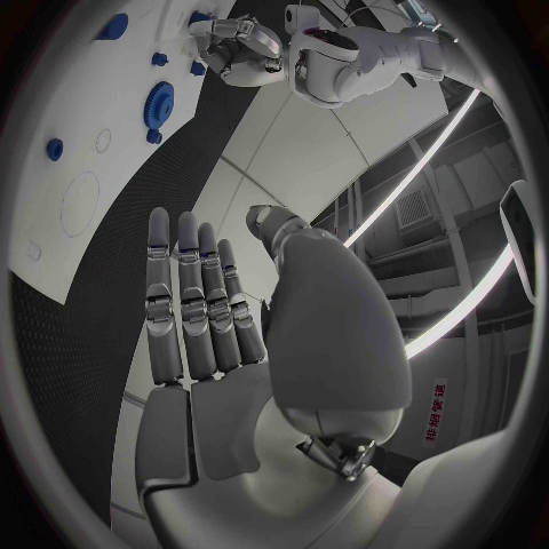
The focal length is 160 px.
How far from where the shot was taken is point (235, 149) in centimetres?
134.1

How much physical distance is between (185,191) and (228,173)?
1.045 meters

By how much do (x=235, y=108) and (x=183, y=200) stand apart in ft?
1.478

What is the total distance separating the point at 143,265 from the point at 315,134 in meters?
1.579

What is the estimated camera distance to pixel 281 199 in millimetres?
1740

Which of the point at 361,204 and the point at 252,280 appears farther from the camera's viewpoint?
the point at 361,204

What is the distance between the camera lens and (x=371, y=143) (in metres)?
1.143

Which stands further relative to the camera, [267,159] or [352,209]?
[352,209]

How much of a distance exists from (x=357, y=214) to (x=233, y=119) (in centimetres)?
308.9

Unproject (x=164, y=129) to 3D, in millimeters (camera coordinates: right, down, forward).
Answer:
(-197, -215, 199)

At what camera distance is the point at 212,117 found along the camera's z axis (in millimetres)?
401

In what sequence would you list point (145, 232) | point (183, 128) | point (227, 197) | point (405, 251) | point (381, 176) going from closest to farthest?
point (183, 128), point (145, 232), point (227, 197), point (405, 251), point (381, 176)

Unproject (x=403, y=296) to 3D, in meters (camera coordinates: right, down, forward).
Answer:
(2.456, 0.335, 2.211)

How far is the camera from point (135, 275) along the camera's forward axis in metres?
0.360

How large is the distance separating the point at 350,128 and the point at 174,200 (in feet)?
5.179

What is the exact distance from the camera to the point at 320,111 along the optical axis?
3.489ft

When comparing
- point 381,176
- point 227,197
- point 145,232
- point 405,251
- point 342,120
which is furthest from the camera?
point 381,176

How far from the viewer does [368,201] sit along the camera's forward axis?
10.306 ft

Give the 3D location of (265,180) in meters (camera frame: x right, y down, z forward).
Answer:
(-0.045, -0.832, 1.588)

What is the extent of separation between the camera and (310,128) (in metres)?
1.188

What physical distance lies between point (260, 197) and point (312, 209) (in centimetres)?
66.1

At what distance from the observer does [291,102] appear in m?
1.044

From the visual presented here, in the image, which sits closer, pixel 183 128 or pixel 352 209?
pixel 183 128
